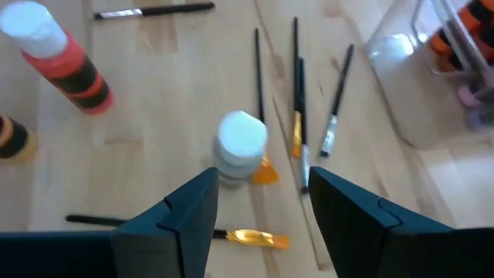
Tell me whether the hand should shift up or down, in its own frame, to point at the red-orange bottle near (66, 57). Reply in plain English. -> In the gripper's frame, pointing straight at the red-orange bottle near (66, 57) requires the gripper to move up.
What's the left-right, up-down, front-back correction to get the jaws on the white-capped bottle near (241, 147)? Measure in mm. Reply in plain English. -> To land the fingertips on the white-capped bottle near (241, 147), translate the gripper 13mm left, 3mm up and 30mm forward.
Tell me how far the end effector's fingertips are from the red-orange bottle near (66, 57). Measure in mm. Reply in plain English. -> Straight-line range from the fingertips to the red-orange bottle near (66, 57): 162mm.
